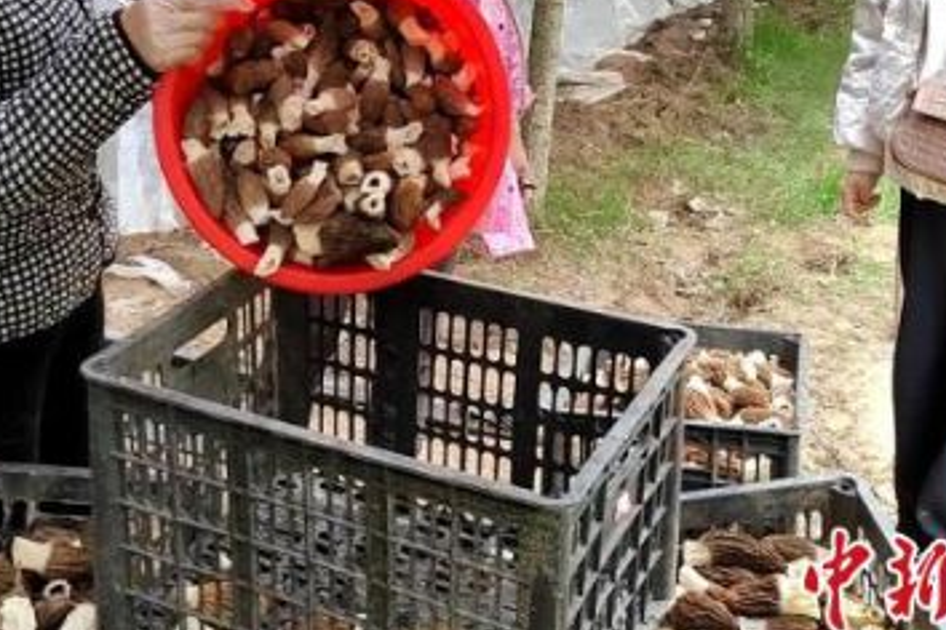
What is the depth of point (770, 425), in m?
2.83
